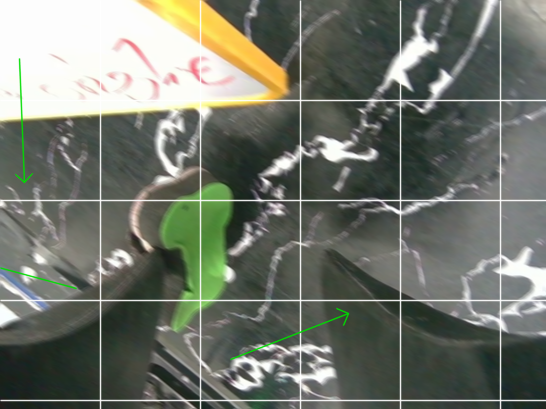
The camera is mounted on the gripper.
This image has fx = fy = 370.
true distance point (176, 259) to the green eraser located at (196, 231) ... 1.3 cm
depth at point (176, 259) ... 13.9 cm
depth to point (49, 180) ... 21.7 cm
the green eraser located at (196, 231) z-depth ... 14.3 cm
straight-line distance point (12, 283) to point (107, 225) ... 17.8 cm
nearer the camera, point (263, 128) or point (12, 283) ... point (263, 128)
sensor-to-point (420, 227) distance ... 14.7 cm
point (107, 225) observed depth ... 21.9 cm
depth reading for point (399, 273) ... 16.1 cm
